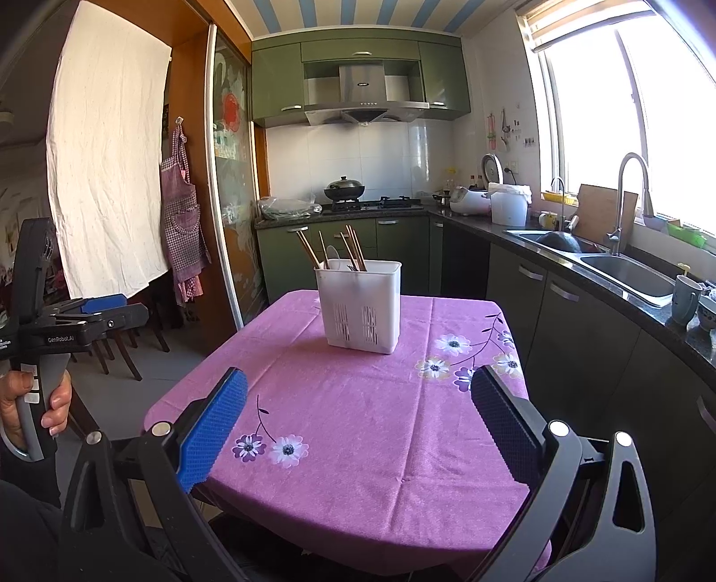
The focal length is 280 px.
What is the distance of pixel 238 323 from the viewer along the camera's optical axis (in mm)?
1536

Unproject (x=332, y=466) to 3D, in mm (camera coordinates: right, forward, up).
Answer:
(-27, 286, -205)

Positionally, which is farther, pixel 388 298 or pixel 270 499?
pixel 388 298

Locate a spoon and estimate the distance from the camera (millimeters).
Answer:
[332,254], 507 millimeters

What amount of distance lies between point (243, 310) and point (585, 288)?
67.96 inches

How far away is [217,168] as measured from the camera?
1319mm

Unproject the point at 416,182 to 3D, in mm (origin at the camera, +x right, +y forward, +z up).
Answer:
(561, 2339, 1038)

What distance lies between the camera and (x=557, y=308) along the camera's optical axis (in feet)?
2.263

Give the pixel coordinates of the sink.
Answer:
(627, 269)

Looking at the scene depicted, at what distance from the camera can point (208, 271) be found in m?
1.435

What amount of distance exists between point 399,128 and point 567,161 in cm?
151.1

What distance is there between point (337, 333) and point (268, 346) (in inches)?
5.97

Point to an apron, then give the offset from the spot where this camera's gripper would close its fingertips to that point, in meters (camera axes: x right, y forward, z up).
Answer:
(181, 211), offset (-0.931, 1.087, 0.490)

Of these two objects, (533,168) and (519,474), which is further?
(533,168)

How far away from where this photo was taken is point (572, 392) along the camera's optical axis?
1.983 feet

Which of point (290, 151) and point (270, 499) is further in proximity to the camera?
point (290, 151)

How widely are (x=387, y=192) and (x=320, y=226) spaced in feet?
2.706

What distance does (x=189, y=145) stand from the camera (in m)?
1.156

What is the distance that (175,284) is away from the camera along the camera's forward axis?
1326 mm

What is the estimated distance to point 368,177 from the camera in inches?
90.75
